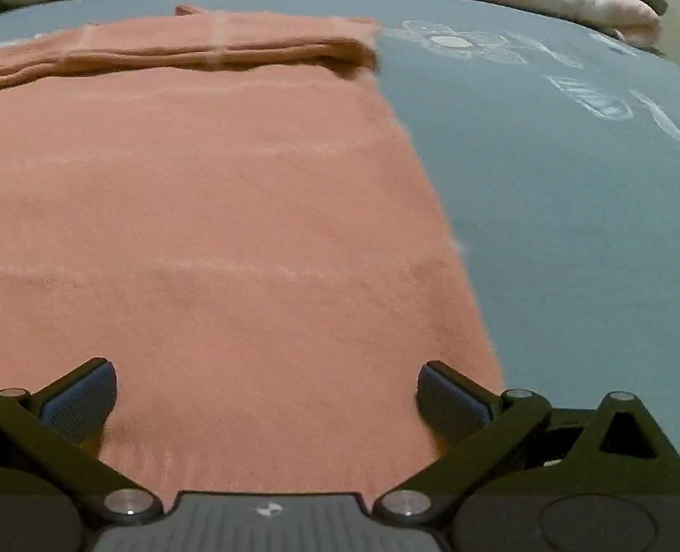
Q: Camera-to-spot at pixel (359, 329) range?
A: 17.3 centimetres
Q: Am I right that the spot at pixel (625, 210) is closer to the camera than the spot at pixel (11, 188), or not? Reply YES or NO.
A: NO
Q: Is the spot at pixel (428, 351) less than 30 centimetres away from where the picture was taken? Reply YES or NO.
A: YES
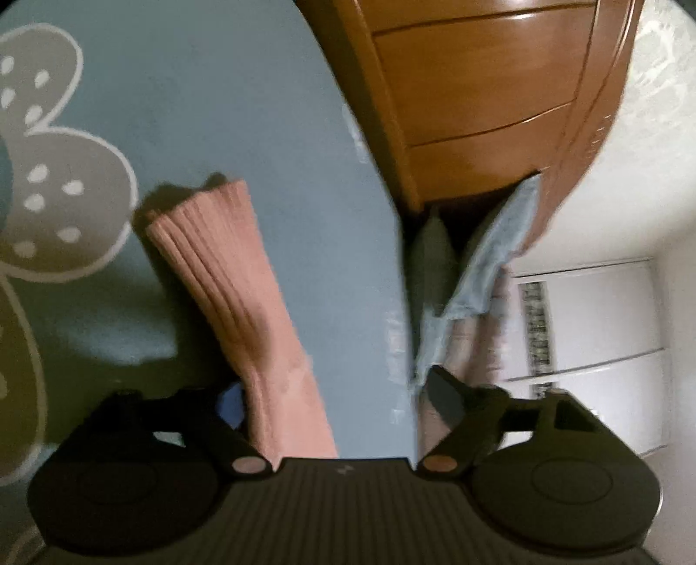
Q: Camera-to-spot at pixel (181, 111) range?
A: 12.4 centimetres
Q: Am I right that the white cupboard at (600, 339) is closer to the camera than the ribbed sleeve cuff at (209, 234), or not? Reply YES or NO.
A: NO
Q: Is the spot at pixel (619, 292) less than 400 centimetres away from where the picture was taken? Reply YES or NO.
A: YES
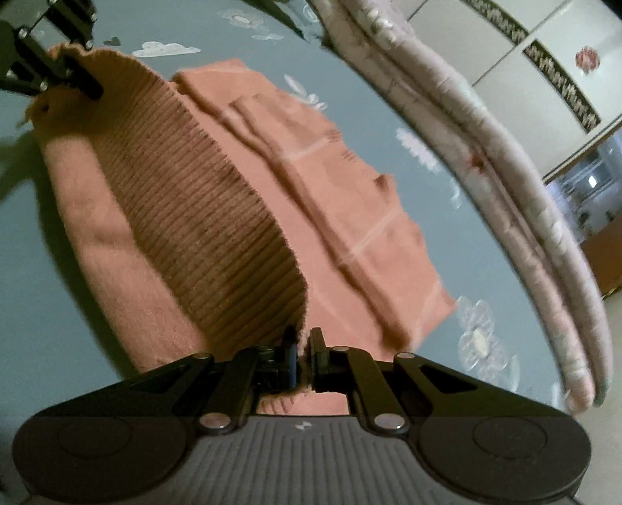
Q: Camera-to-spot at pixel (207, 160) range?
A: 14.5 centimetres
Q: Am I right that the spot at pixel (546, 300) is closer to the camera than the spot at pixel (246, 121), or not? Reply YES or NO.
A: NO
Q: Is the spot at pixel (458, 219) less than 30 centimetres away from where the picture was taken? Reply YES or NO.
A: NO
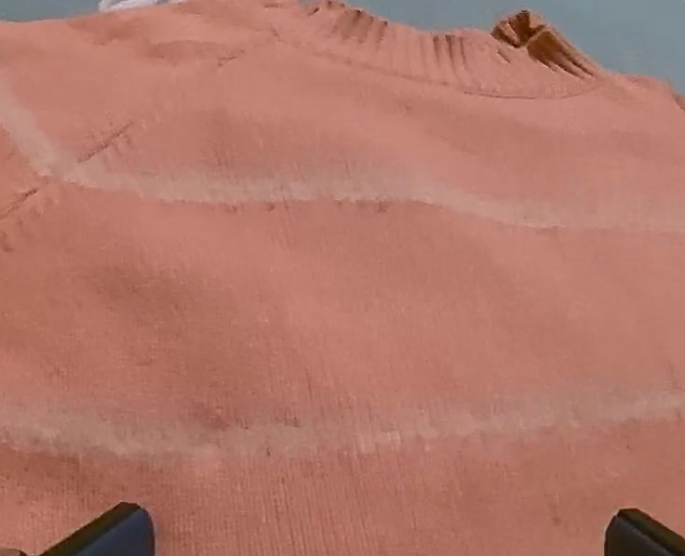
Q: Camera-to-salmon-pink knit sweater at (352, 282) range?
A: 19.1 centimetres
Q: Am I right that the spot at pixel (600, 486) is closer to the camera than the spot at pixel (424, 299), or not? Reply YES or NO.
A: YES
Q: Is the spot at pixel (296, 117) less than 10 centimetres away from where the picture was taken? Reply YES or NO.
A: NO
